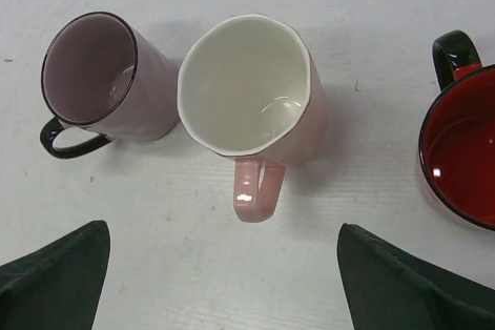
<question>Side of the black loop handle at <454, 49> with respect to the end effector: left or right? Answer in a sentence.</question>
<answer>With respect to the fingers, the black loop handle at <454, 49> is located on the right.</answer>
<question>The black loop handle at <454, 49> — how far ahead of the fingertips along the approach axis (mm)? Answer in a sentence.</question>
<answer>Depth-wise, along the approach, the black loop handle at <454, 49> lies in front of the fingers by 123 mm.</answer>
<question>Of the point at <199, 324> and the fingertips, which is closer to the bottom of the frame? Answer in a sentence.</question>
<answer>The point at <199, 324> is closer to the bottom edge than the fingertips.</answer>
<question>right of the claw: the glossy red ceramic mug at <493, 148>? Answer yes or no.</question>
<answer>yes</answer>
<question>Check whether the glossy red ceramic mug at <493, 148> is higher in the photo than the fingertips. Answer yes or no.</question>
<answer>Yes.</answer>
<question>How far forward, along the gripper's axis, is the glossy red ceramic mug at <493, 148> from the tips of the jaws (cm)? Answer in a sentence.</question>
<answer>Projected onto the approach axis, the distance from the fingertips to the glossy red ceramic mug at <493, 148> comes to 11.5 cm.</answer>
